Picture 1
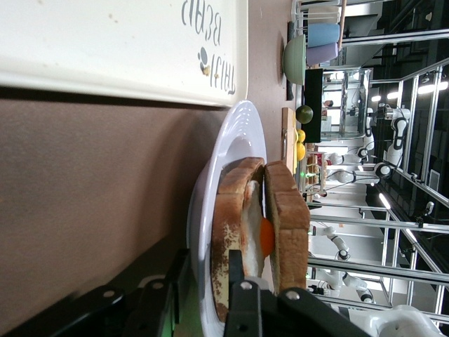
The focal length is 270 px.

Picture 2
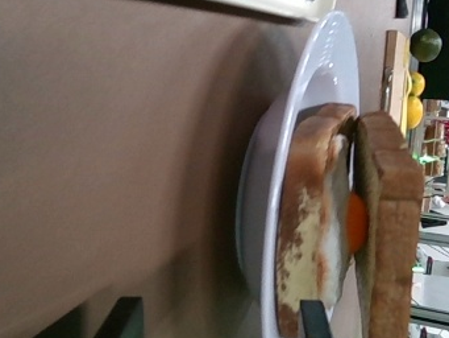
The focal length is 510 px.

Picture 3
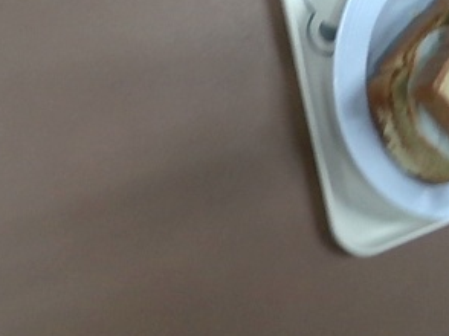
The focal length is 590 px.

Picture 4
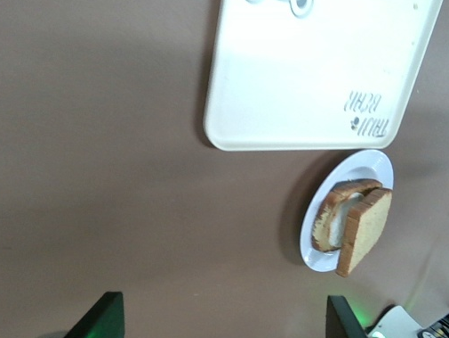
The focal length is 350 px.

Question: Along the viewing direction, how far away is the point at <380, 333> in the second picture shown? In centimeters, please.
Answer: About 24.5 cm.

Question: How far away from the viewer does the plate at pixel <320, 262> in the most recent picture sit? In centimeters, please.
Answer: About 55.3 cm.

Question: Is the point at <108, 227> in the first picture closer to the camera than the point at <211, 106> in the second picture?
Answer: Yes.

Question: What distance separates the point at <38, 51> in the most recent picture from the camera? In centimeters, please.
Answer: About 27.9 cm.

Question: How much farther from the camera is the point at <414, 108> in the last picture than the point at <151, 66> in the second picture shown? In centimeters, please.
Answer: 43.0 cm.

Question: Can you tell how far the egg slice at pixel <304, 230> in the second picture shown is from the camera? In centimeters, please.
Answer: About 22.4 cm.

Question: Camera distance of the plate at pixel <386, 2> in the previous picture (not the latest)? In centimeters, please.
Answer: About 43.1 cm.

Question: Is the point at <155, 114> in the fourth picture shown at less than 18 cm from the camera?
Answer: No.

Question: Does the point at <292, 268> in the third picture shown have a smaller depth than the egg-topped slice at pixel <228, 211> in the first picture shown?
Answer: No.

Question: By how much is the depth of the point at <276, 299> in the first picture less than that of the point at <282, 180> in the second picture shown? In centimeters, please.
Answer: 11.1 cm.

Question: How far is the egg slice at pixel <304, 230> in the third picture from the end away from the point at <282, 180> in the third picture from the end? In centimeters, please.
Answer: About 2.4 cm.

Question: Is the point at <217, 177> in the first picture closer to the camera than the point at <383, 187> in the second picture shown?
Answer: Yes.

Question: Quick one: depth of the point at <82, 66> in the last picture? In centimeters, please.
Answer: About 29.9 cm.

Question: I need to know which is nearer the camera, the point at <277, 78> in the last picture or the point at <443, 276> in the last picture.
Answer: The point at <277, 78> in the last picture.

